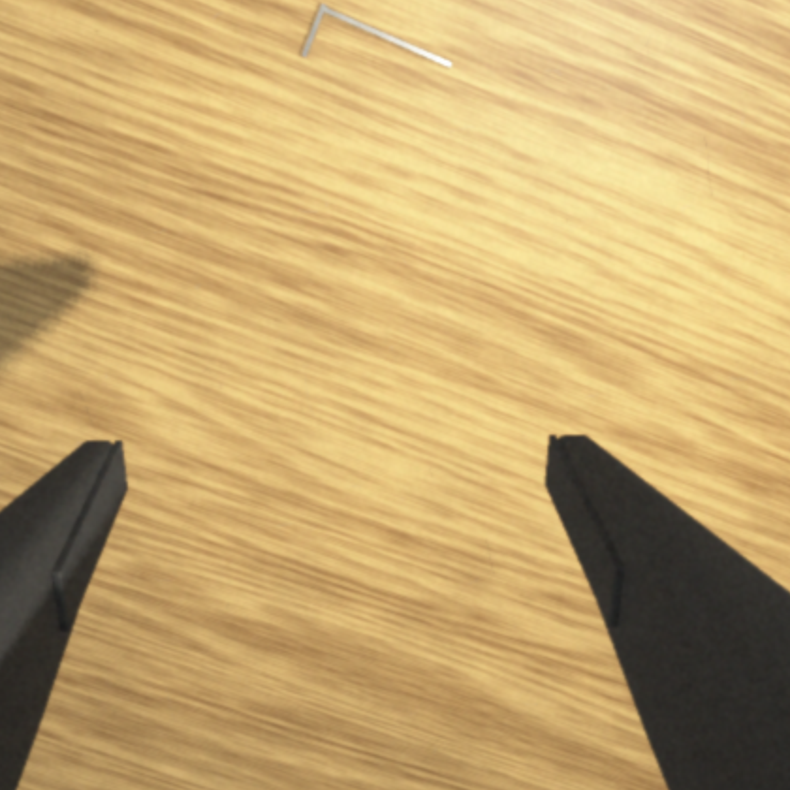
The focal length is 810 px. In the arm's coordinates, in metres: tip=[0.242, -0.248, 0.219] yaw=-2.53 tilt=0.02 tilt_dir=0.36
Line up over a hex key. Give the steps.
Hex key: at (369, 31)
Where the gripper would land: (343, 165)
Gap right in the image: about 0.013 m
Gap up in the image: about 0.063 m
Image right, in the arm's axes = (cos(yaw), sin(yaw)) = (cos(-2.53), sin(-2.53)) = (-0.819, -0.574)
Image up, in the arm's axes = (-sin(yaw), cos(yaw)) = (0.574, -0.819)
Move = gap right * image right + gap up * image up = 0.013 * (-0.819, -0.574) + 0.063 * (0.574, -0.819) = (0.026, -0.059) m
Goal = tip + move = (0.242, -0.248) + (0.026, -0.059) = (0.268, -0.307) m
Distance to move = sqrt(0.026^2 + (-0.059)^2) = 0.064 m
Lined up already (within 0.02 m)? 0.064 >= 0.02, so no
